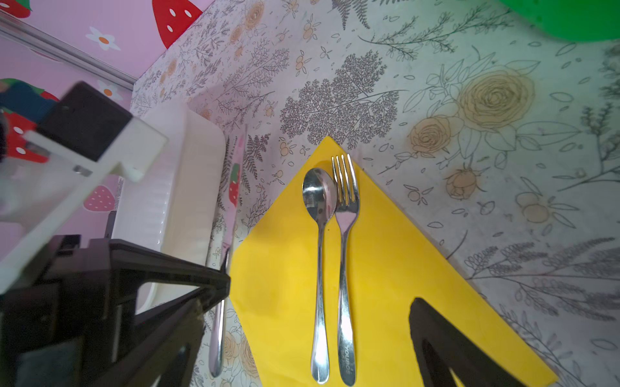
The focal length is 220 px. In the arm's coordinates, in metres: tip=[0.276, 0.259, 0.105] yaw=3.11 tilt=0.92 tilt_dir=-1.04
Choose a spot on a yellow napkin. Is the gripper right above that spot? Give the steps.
Yellow napkin: at (399, 269)
Going straight down, the gripper lands at: (372, 286)
Error right in the picture ~ 0.021 m
Error up in the picture ~ 0.012 m
Picture right, in the arm's axes = (cos(yaw), sin(yaw)) = (cos(3.11), sin(3.11)) = (-1.000, 0.032)
Picture up, in the arm's axes = (-sin(yaw), cos(yaw)) = (-0.032, -1.000)
Move = error right * picture right + error up * picture up = 0.021 * (-1.000, 0.032) + 0.012 * (-0.032, -1.000) = (-0.021, -0.011) m
New position = tip + move = (0.276, 0.259) + (-0.021, -0.011) = (0.255, 0.248) m
Length of the move = sqrt((-0.021)**2 + (-0.011)**2) = 0.024 m
Lined up (within 0.02 m)? 0.024 >= 0.02, so no
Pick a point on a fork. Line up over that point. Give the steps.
Fork: at (347, 207)
Going straight down, the gripper lands at: (372, 286)
Error right in the picture ~ -0.016 m
Error up in the picture ~ 0.058 m
Picture right, in the arm's axes = (cos(yaw), sin(yaw)) = (cos(3.11), sin(3.11)) = (-1.000, 0.032)
Picture up, in the arm's axes = (-sin(yaw), cos(yaw)) = (-0.032, -1.000)
Move = error right * picture right + error up * picture up = -0.016 * (-1.000, 0.032) + 0.058 * (-0.032, -1.000) = (0.014, -0.059) m
New position = tip + move = (0.276, 0.259) + (0.014, -0.059) = (0.290, 0.200) m
Length of the move = sqrt(0.014**2 + (-0.059)**2) = 0.061 m
Already lined up (within 0.02 m)? 0.061 >= 0.02, so no
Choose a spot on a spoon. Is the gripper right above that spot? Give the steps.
Spoon: at (319, 186)
Going straight down, the gripper lands at: (372, 286)
Error right in the picture ~ -0.032 m
Error up in the picture ~ 0.075 m
Picture right, in the arm's axes = (cos(yaw), sin(yaw)) = (cos(3.11), sin(3.11)) = (-1.000, 0.032)
Picture up, in the arm's axes = (-sin(yaw), cos(yaw)) = (-0.032, -1.000)
Move = error right * picture right + error up * picture up = -0.032 * (-1.000, 0.032) + 0.075 * (-0.032, -1.000) = (0.030, -0.076) m
New position = tip + move = (0.276, 0.259) + (0.030, -0.076) = (0.306, 0.183) m
Length of the move = sqrt(0.030**2 + (-0.076)**2) = 0.082 m
Lined up (within 0.02 m)? 0.082 >= 0.02, so no
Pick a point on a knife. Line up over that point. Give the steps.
Knife: at (216, 344)
Going straight down, the gripper lands at: (372, 286)
Error right in the picture ~ -0.115 m
Error up in the picture ~ -0.044 m
Picture right, in the arm's axes = (cos(yaw), sin(yaw)) = (cos(3.11), sin(3.11)) = (-1.000, 0.032)
Picture up, in the arm's axes = (-sin(yaw), cos(yaw)) = (-0.032, -1.000)
Move = error right * picture right + error up * picture up = -0.115 * (-1.000, 0.032) + (-0.044) * (-0.032, -1.000) = (0.116, 0.040) m
New position = tip + move = (0.276, 0.259) + (0.116, 0.040) = (0.392, 0.299) m
Length of the move = sqrt(0.116**2 + 0.040**2) = 0.123 m
Already lined up (within 0.02 m)? 0.123 >= 0.02, so no
